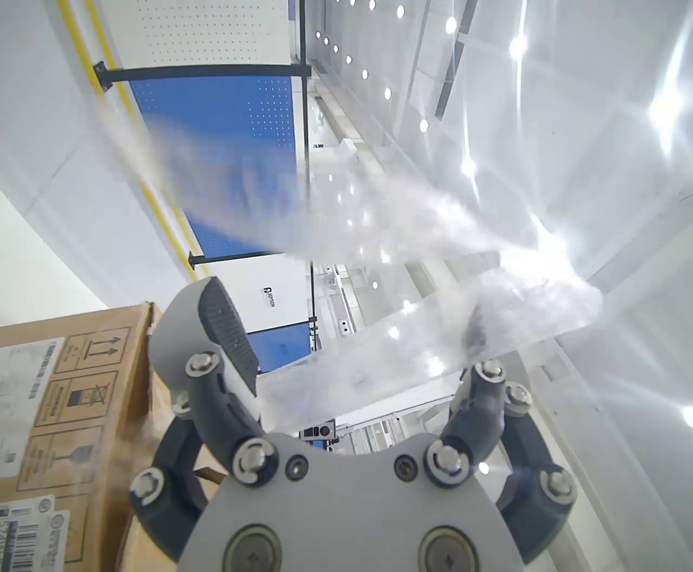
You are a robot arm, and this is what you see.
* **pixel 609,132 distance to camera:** 2.7 metres
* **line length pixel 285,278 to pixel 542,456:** 2.9 metres
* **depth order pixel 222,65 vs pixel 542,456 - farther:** pixel 222,65
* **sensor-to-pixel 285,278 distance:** 2.9 metres
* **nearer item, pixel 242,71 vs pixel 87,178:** pixel 87,178
